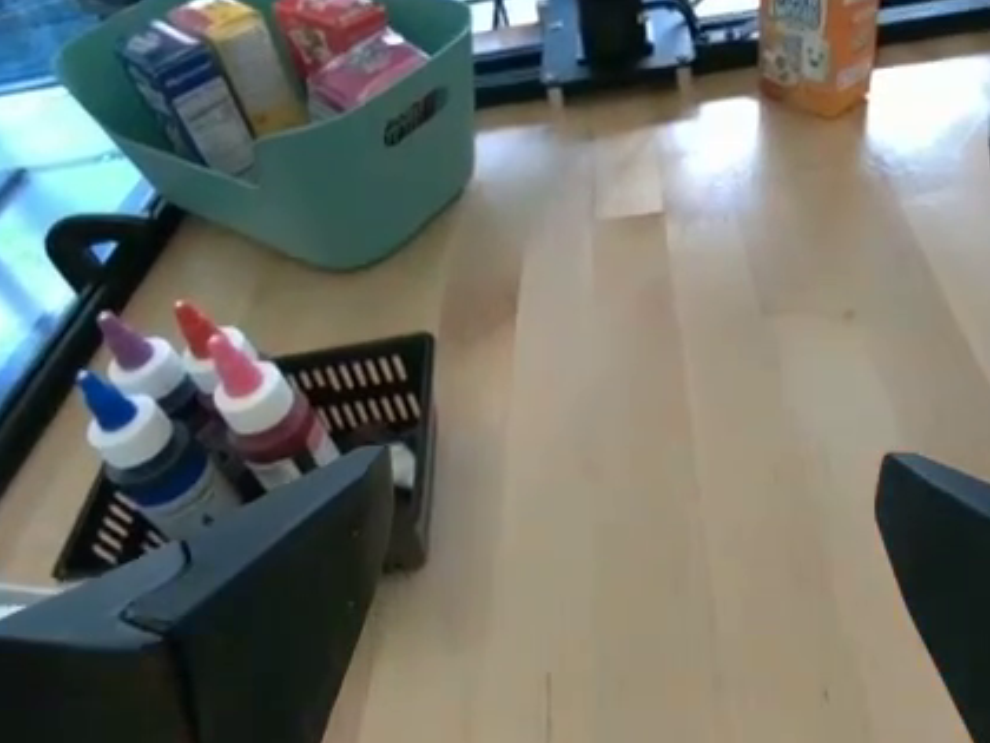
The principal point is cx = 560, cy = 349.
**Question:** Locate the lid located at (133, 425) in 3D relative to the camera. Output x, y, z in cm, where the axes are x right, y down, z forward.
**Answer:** (-16.8, 3.0, 29.8)

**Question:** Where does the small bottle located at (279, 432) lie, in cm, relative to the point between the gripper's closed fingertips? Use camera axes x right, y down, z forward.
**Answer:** (-12.3, 1.4, 19.6)

